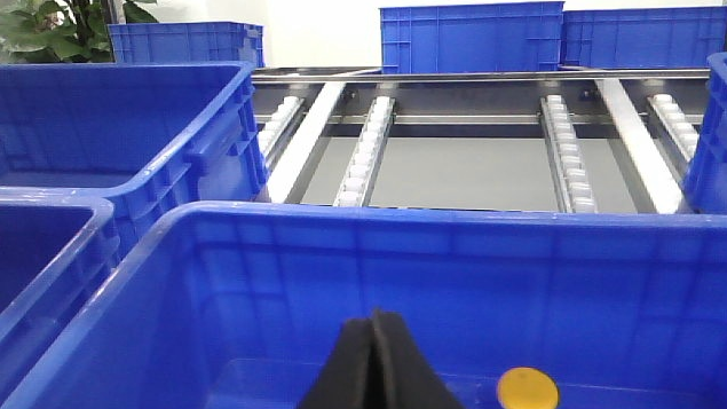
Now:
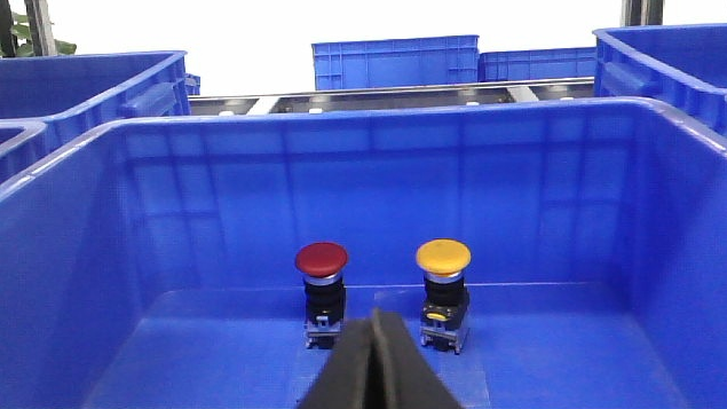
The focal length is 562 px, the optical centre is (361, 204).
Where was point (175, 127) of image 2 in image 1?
[244, 217]
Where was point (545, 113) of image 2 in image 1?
[655, 233]
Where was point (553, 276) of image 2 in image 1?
[643, 384]
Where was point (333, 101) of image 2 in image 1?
[401, 88]
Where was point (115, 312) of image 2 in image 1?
[183, 402]
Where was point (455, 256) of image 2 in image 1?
[540, 399]
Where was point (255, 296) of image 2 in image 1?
hidden
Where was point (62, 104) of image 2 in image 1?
[129, 112]
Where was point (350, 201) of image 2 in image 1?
[425, 297]
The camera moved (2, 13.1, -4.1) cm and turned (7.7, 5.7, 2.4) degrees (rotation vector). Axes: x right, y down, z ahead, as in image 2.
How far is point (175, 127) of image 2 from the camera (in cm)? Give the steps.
Same point in image 1: (244, 217)
Lens distortion: small
Without the rotation = (244, 217) rotated by (-7.7, -5.7, -2.4) degrees = (185, 301)
Parallax in y = 301 - 127 = 174 px
Pixels from centre = 301 - 204 = 97 px
Depth = (focal length * move down - pixels from centre * move ahead) / parallax = (562 * 13.1 - 97 * (-4.1)) / 174 = (7362.2 - (-397.7)) / 174 = 7759.9 / 174 = 44.6 cm
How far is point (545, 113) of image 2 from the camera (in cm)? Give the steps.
Same point in image 1: (655, 233)
Lens distortion: small
Without the rotation = (655, 233) rotated by (-7.7, -5.7, -2.4) degrees = (593, 296)
Parallax in y = 296 - 113 = 183 px
Pixels from centre = 296 - 204 = 92 px
Depth = (focal length * move down - pixels from centre * move ahead) / parallax = (562 * 13.1 - 92 * (-4.1)) / 183 = (7362.2 - (-377.2)) / 183 = 7739.4 / 183 = 42.3 cm
